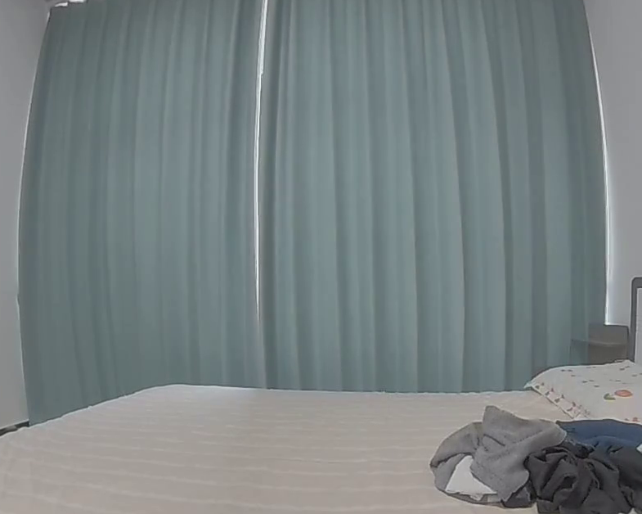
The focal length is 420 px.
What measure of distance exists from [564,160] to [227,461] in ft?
6.405

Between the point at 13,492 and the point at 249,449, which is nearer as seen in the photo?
the point at 13,492

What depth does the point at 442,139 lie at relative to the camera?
1.987 metres

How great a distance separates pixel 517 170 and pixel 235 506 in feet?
6.143

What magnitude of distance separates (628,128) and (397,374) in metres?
1.529

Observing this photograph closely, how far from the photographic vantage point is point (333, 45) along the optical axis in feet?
7.098

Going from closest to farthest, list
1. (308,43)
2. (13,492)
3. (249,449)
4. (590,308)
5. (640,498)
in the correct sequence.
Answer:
1. (640,498)
2. (13,492)
3. (249,449)
4. (590,308)
5. (308,43)

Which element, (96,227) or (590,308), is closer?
(590,308)

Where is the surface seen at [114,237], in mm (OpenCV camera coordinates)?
(-1153, -136, 2305)

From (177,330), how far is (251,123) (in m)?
1.132

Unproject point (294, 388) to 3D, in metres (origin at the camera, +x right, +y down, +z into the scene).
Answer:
(-0.138, 0.631, 1.992)

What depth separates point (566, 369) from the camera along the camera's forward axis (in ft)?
4.450

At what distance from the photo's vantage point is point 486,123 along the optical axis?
6.419 ft

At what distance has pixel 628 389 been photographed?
0.950m

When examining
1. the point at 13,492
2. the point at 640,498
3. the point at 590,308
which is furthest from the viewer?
the point at 590,308

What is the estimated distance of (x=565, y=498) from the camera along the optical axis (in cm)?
52.1

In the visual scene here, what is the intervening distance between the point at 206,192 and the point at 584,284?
1.937 m

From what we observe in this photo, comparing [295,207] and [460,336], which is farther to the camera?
[295,207]

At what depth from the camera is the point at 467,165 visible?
1.951 metres

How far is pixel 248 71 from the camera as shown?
2.249m

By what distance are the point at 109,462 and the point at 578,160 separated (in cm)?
221.1

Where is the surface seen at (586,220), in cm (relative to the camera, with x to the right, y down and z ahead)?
(125.5, -21.8, 181.8)

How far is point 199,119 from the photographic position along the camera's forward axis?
7.471 feet
